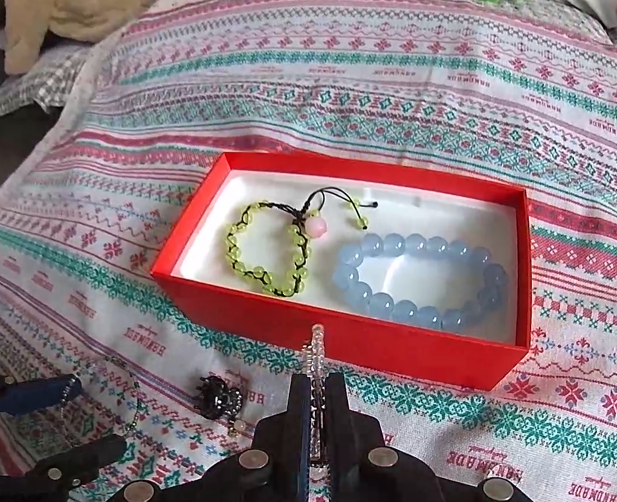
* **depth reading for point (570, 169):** 9.2 in
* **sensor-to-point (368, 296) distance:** 6.6 in
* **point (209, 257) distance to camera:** 7.9 in
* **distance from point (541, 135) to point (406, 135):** 4.6 in
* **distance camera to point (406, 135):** 10.6 in
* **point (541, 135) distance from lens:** 10.0 in
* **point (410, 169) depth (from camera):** 7.6 in
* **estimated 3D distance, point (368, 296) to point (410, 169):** 2.9 in
